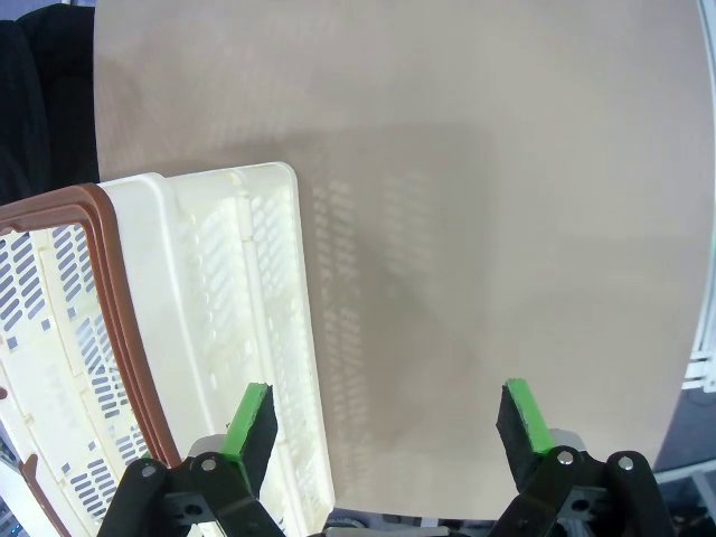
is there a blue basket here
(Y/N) N.
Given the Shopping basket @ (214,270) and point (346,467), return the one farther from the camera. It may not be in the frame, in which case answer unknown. Point (346,467) is deeper.
